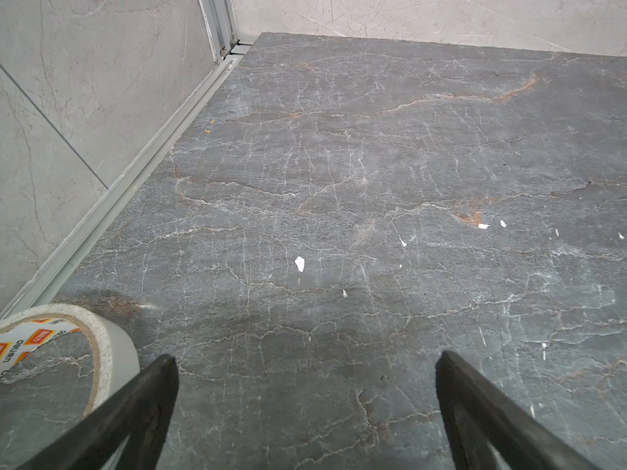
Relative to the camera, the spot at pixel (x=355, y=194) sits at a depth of 20.5 cm.
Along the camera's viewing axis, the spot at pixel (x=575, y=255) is 17.4 cm out.
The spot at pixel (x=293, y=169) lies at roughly 22.2 cm from the camera.
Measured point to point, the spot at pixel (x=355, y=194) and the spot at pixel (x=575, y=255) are 14.6 cm apart.
